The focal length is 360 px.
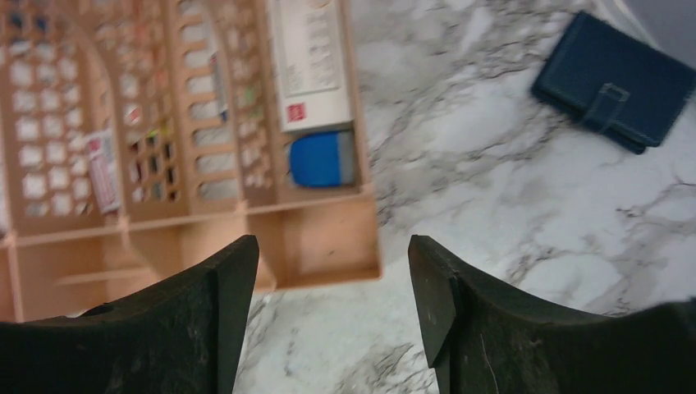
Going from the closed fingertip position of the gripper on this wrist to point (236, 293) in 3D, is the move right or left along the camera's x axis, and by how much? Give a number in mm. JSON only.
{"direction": "left", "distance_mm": 31}

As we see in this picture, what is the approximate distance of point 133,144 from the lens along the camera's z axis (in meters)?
0.258

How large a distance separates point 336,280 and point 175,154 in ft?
0.567

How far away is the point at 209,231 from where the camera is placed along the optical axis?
29.0 centimetres

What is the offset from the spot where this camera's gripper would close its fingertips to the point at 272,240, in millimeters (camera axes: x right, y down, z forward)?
(-53, 14, 124)

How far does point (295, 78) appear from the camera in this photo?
10.65 inches

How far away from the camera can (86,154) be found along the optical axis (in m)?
0.301

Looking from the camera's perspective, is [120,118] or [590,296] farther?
[590,296]

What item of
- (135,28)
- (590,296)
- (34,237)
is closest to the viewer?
(34,237)

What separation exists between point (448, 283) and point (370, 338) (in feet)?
0.755

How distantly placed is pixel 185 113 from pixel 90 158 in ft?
0.286

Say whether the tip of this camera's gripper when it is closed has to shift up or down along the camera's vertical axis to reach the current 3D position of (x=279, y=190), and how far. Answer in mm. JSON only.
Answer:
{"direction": "up", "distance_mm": 26}

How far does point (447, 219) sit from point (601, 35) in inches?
7.34

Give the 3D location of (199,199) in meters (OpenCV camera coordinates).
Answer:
(-0.133, 0.000, 0.312)

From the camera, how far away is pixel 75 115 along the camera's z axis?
0.995 feet

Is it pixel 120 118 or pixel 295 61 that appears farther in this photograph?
pixel 295 61

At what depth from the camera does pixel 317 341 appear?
0.307 metres

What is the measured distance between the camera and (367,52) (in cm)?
30.7

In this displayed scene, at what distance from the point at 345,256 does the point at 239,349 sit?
0.605 feet

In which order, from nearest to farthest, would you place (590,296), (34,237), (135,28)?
(34,237) < (590,296) < (135,28)

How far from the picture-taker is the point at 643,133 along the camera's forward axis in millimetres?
270

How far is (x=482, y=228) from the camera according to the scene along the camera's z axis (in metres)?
0.299

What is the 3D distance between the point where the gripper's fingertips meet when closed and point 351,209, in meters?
0.155

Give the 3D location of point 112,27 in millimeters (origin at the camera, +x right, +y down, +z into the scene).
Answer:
(-215, -155, 317)

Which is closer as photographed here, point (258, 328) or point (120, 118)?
point (120, 118)

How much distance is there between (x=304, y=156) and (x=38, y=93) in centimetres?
23.4

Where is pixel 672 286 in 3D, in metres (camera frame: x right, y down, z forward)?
(0.263, 0.071, 0.287)
